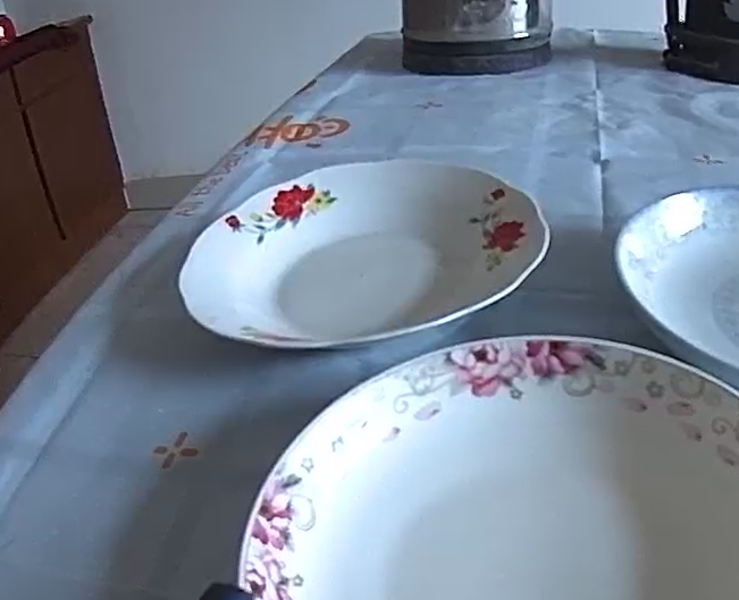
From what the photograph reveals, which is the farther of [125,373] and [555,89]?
[555,89]

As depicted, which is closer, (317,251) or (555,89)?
(317,251)

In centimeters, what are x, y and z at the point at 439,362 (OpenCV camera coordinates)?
(2.5, 2.2, 24.5)

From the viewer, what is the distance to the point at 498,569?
0.649ft

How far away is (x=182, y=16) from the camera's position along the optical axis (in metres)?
2.122

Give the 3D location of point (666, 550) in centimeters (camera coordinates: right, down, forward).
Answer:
(9.0, 7.8, 19.1)

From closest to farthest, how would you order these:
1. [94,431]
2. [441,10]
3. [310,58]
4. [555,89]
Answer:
[94,431]
[555,89]
[441,10]
[310,58]

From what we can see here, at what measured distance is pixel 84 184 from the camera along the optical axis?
233.4 cm

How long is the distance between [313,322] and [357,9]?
184.8cm

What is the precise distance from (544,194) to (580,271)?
9.4 centimetres

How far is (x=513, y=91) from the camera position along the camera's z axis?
0.599 meters

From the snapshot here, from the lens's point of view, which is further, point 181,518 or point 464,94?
point 464,94

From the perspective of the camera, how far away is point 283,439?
0.874ft

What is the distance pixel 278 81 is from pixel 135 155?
0.682 meters

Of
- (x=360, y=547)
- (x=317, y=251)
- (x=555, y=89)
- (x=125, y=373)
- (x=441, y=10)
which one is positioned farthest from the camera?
(x=441, y=10)

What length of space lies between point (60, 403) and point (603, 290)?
267 millimetres

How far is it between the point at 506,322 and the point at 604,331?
0.144ft

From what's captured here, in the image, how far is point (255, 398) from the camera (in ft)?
0.952

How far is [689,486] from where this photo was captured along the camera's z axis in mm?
205

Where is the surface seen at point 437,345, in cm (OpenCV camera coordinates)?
(2.9, 2.0, 29.9)

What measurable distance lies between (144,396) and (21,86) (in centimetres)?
208.5

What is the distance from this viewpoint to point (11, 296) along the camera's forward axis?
6.591 ft

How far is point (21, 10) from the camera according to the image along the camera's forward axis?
2264mm
